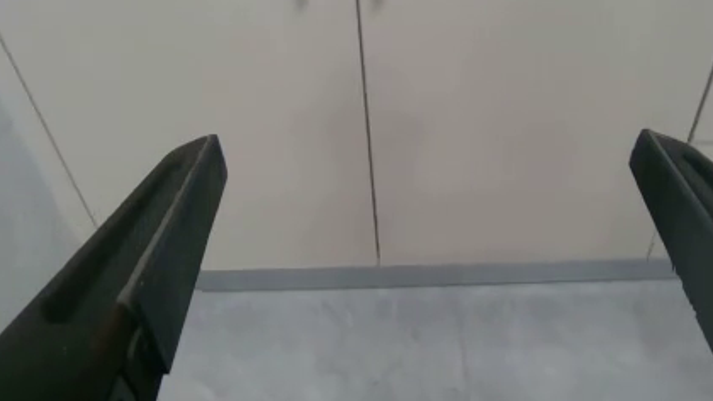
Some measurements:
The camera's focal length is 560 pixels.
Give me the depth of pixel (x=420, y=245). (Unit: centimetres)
Around 81.3 centimetres.
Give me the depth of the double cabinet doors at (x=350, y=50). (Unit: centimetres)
Around 61.3 centimetres.
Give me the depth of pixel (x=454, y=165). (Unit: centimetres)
Around 71.5 centimetres.
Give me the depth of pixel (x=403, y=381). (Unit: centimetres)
Around 81.2 centimetres.
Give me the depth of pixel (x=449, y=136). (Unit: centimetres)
Around 68.6 centimetres.
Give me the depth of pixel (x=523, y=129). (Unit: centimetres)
Around 67.7 centimetres.
